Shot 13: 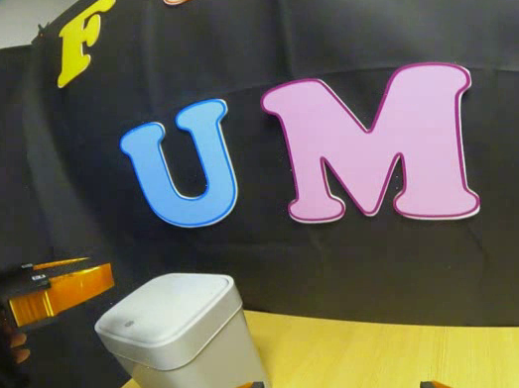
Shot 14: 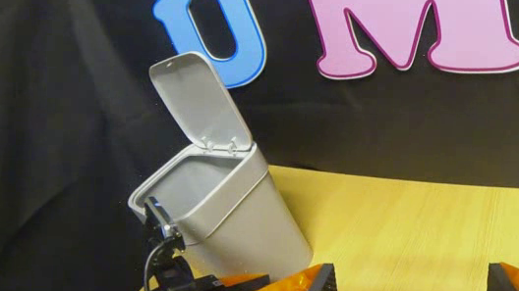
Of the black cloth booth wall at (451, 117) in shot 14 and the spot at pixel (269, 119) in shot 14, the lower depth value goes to the black cloth booth wall at (451, 117) in shot 14.
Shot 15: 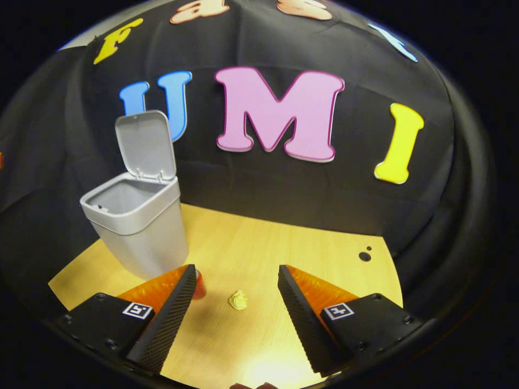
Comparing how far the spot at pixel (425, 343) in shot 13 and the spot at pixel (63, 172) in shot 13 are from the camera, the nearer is the spot at pixel (425, 343) in shot 13.
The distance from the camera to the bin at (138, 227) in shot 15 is 259 mm.
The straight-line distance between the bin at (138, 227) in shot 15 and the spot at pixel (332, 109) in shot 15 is 583 mm.
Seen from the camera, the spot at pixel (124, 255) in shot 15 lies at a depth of 293 mm.
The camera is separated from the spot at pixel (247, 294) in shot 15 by 389 mm.
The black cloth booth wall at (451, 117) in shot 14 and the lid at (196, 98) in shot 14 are 447 mm apart.
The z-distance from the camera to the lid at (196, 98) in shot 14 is 538 mm.
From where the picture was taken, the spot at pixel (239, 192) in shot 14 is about 479 mm away.
